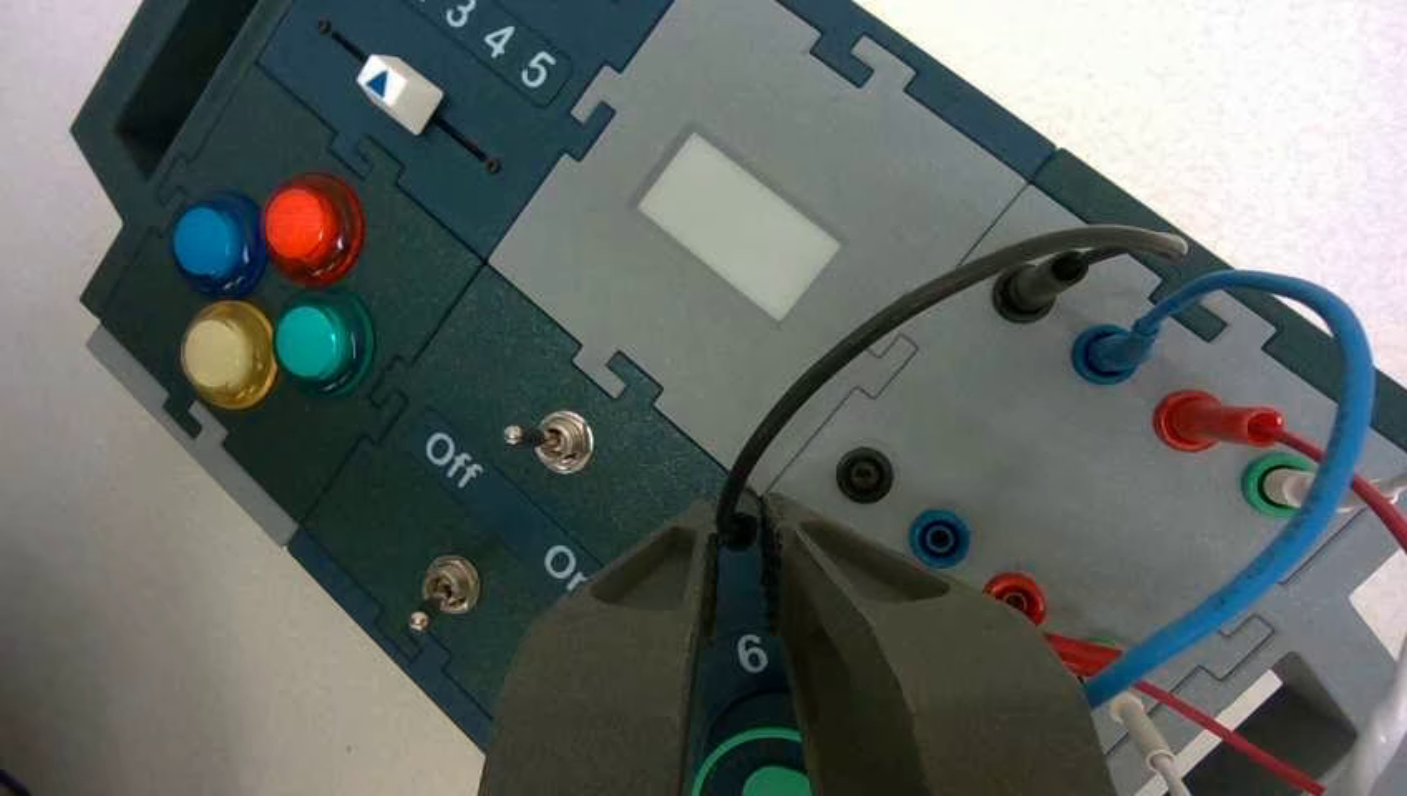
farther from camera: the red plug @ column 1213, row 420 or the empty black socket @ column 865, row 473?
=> The empty black socket
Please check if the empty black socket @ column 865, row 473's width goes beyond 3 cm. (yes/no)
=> No
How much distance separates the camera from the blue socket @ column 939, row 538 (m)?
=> 0.170 m
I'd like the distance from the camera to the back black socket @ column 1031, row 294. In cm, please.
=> 15.5 cm
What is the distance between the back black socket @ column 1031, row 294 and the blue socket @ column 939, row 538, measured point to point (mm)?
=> 61 mm
